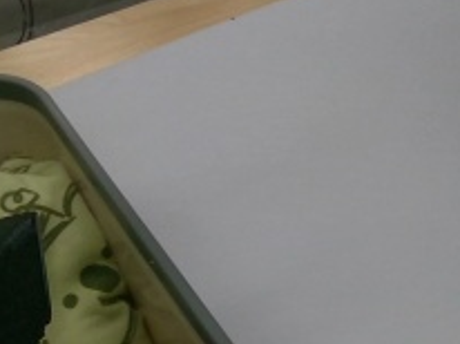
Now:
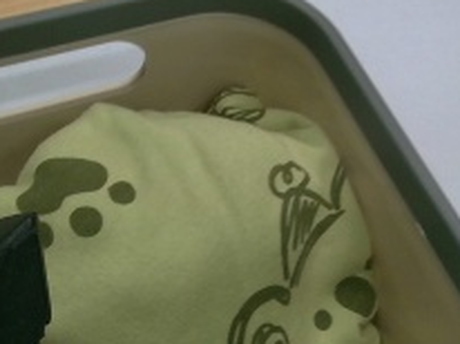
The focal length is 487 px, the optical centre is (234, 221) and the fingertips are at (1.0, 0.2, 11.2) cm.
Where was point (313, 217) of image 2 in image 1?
[46, 225]
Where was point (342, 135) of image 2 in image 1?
[69, 164]
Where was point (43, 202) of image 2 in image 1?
out of view
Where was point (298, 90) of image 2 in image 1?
[47, 143]
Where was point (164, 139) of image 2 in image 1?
out of view
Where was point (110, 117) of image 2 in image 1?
out of view
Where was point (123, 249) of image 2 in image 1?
out of view
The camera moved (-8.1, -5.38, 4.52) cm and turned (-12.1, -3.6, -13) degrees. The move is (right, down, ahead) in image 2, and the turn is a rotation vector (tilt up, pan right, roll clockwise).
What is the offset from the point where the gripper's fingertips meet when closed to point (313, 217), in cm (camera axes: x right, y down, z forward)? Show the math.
Same point in image 1: (46, 225)
Lens distortion: small
Without the rotation = (46, 225) rotated by (12.1, 3.6, 13) degrees = (91, 83)
Disparity in x = 91 - 313 = -222 px
Pixels from centre = 91 - 234 = -143 px
Depth = (focal length × move right - pixels from centre × move ahead) / disparity = (487 × (-8.1) - (-143) × 4.52) / (-222) = (-3944.7 - (-646.36)) / (-222) = -3298.34 / (-222) = 14.9 cm
Right of the camera = (x - centre x) × depth / focal length = (313 - 234) × 14.9 / 487 = 2.4 cm
Down from the camera = (y - centre y) × depth / focal length = (217 - 221) × 14.9 / 487 = -0.1 cm
Offset = (right, down, depth) - fingertips = (2.4, -0.1, 14.9) - (1.0, 0.2, 11.2) = (1.4, -0.3, 3.7) cm
If I closed now, would that point be between the fingertips? no
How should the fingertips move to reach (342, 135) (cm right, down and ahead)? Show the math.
Same point in image 1: (69, 164)
Lens distortion: small
Without the rotation = (69, 164) rotated by (12.1, 3.6, 13) degrees = (124, 24)
Disparity in x = 124 - 342 = -218 px
Pixels from centre = 124 - 234 = -110 px
Depth = (focal length × move right - pixels from centre × move ahead) / disparity = (487 × (-8.1) - (-110) × 4.52) / (-218) = (-3944.7 - (-497.2)) / (-218) = -3447.5 / (-218) = 15.8 cm
Right of the camera = (x - centre x) × depth / focal length = (342 - 234) × 15.8 / 487 = 3.5 cm
Down from the camera = (y - centre y) × depth / focal length = (135 - 221) × 15.8 / 487 = -2.8 cm
Offset = (right, down, depth) - fingertips = (3.5, -2.8, 15.8) - (1.0, 0.2, 11.2) = (2.5, -3.0, 4.6) cm
If I closed now, would that point be between the fingertips? no
